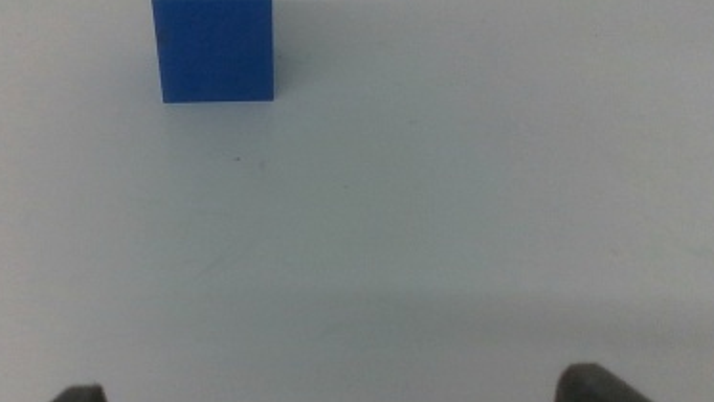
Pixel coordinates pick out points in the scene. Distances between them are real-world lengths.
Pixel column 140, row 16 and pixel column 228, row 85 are 9.8cm apart.
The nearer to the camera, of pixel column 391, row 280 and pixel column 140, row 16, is pixel column 391, row 280.
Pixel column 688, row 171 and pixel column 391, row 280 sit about 14.3cm from each other.
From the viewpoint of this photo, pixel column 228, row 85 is 39.0cm away.
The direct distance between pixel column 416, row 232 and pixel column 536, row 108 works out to 10.6cm.
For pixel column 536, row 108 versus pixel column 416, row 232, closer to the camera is pixel column 416, row 232.
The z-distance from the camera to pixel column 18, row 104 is 38.6cm.
